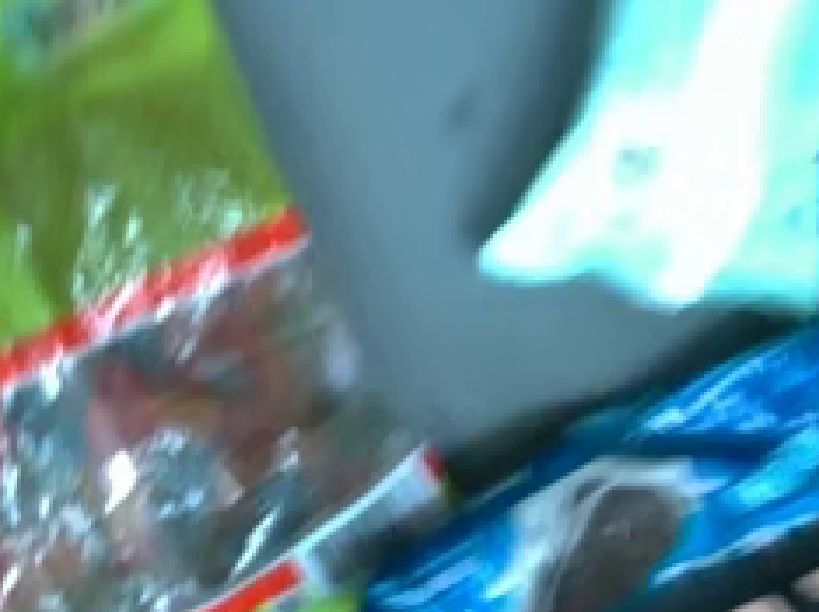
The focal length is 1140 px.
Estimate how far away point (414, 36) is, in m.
0.285
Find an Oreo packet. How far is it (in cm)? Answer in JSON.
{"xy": [712, 470], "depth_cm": 27.1}
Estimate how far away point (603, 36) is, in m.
0.260
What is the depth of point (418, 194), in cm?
28.9
